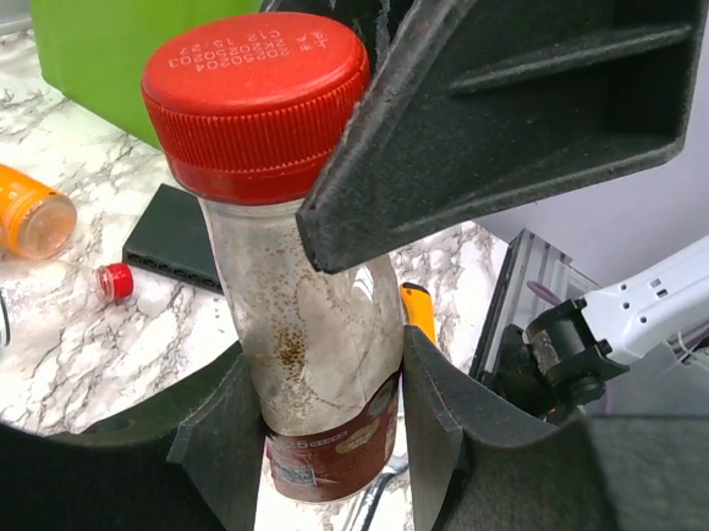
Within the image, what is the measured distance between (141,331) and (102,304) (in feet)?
0.14

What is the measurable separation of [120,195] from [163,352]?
0.638 feet

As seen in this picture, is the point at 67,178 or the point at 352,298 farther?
the point at 67,178

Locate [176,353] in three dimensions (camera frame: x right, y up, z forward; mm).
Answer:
(-160, -80, 431)

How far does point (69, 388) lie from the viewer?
378 mm

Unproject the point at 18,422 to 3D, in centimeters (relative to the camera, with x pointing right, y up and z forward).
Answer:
(-24.9, -11.7, 35.1)

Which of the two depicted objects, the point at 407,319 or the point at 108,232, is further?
the point at 407,319

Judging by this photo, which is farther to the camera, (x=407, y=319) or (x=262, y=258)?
(x=407, y=319)

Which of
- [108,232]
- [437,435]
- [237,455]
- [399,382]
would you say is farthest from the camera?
[108,232]

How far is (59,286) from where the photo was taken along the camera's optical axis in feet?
1.40

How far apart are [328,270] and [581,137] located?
64 mm

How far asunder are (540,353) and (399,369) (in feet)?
1.23

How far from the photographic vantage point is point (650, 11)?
9.0 cm

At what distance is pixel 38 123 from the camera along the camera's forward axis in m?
0.54

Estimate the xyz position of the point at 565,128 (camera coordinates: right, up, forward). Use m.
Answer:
(0.045, 0.029, 0.101)

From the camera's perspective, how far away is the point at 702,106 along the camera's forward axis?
56.2 cm

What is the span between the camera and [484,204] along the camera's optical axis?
94 millimetres

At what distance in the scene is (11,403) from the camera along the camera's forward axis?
0.36 m

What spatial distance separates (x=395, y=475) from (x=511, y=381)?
0.557ft

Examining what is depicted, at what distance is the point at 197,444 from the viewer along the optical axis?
0.252 feet

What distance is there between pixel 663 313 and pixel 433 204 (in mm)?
393

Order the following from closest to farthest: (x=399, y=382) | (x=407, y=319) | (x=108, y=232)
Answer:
(x=399, y=382) → (x=108, y=232) → (x=407, y=319)

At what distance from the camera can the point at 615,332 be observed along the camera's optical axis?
16.35 inches
